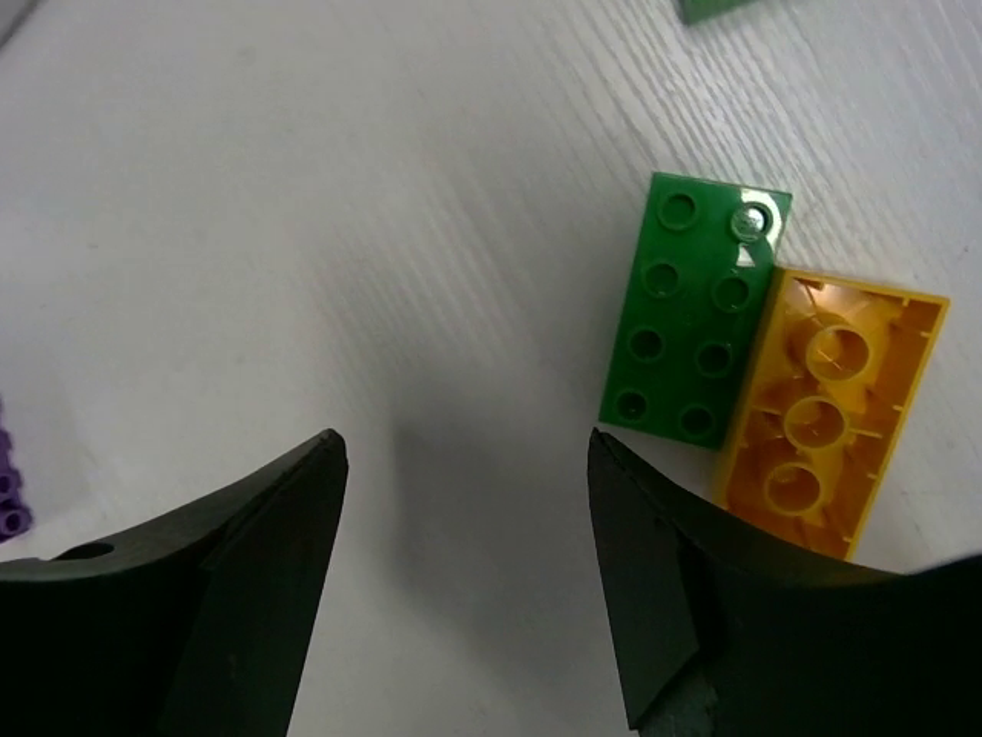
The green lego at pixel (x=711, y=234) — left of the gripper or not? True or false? False
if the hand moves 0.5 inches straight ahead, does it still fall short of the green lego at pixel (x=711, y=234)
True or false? True
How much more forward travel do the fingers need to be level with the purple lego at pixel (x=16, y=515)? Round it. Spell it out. One inch
